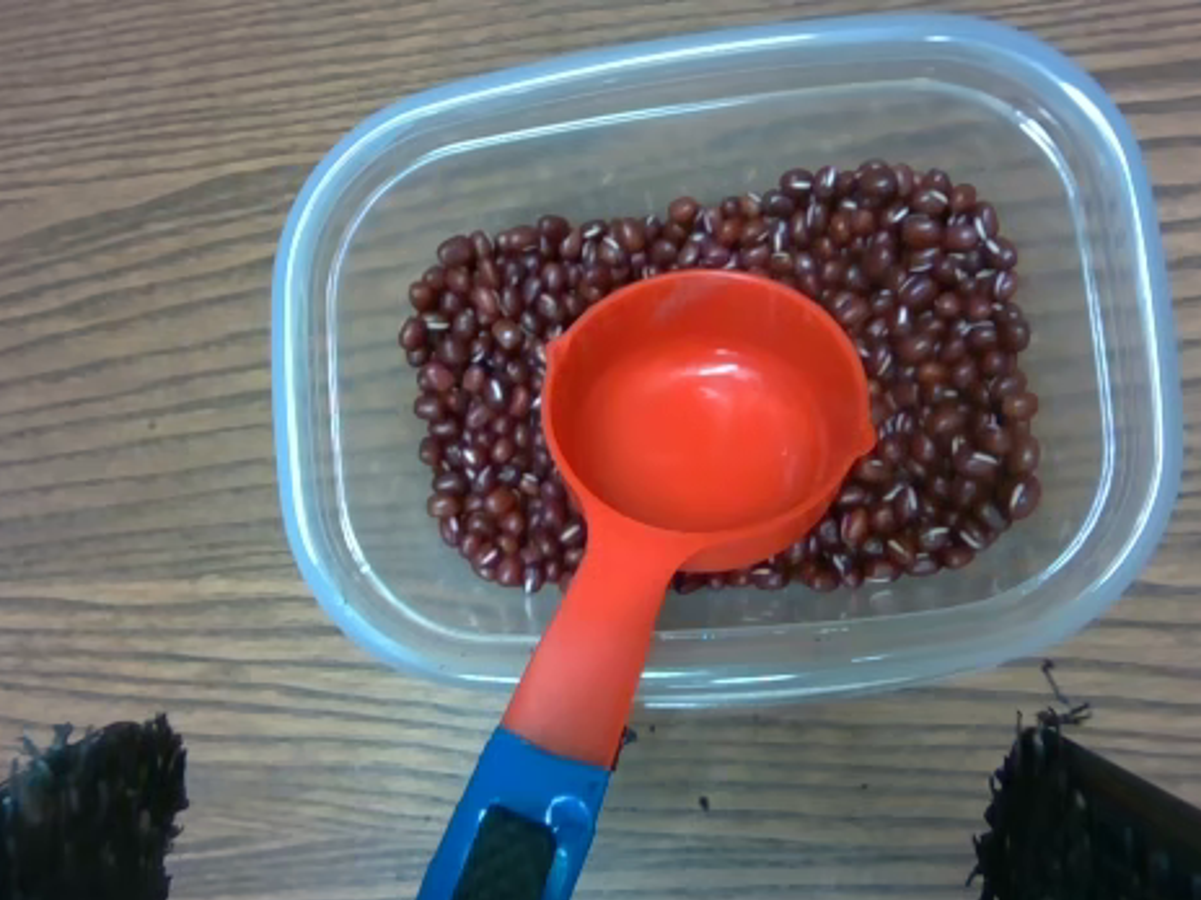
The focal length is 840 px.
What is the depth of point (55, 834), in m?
0.073
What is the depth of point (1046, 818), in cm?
8.5
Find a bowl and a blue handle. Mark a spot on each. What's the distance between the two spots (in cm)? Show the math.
Bowl: pixel (588, 133), depth: about 16.4 cm
Blue handle: pixel (531, 803), depth: about 13.3 cm
Difference in the image plane: about 11.9 cm
Depth difference = 16.4 - 13.3 = 3.1 cm
Distance = sqrt(difference in the image plane^2 + depth difference^2) = sqrt(11.9^2 + 3.1^2) = 12.3 cm
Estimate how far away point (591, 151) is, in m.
0.174
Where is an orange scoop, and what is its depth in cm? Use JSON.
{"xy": [702, 402], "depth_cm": 18.4}
